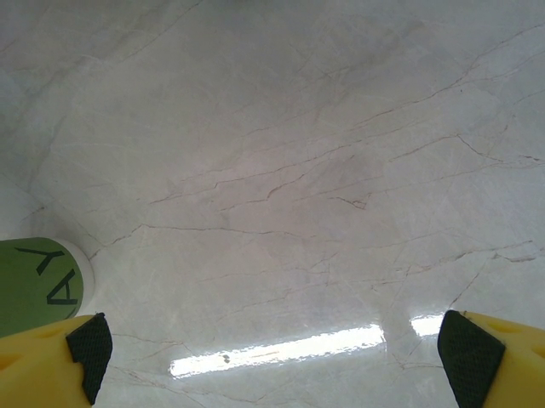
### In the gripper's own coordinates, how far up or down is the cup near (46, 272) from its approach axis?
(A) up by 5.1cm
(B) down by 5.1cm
B

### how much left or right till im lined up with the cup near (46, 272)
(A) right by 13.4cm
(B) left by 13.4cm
B

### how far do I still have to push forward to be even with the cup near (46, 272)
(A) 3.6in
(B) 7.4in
A

